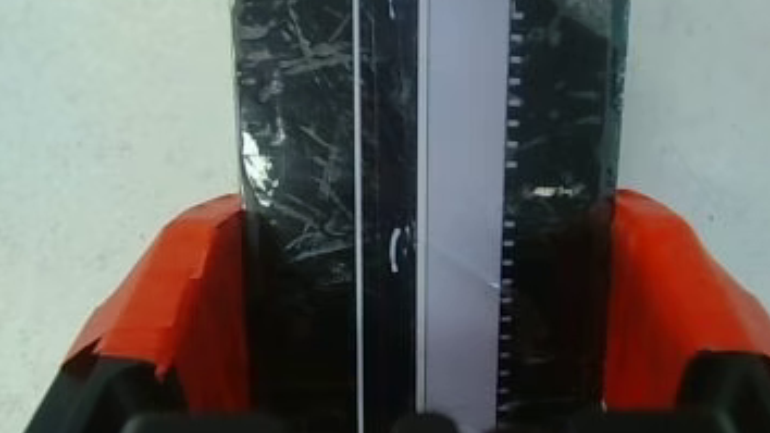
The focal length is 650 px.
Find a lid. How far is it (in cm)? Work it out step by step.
Position in the image: (436, 140)
Opposite edges: (241, 133), (616, 139)
Span in the image = √((616 − 241)² + (139 − 133)²) = 375 px
Actual span ≈ 5.8 cm
Distance = focal length × actual span ÷ span in the image = 650 × 5.8 ÷ 375 = 10.1 cm
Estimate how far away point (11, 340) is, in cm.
13.2
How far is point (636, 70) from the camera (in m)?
0.145
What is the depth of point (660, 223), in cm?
10.4
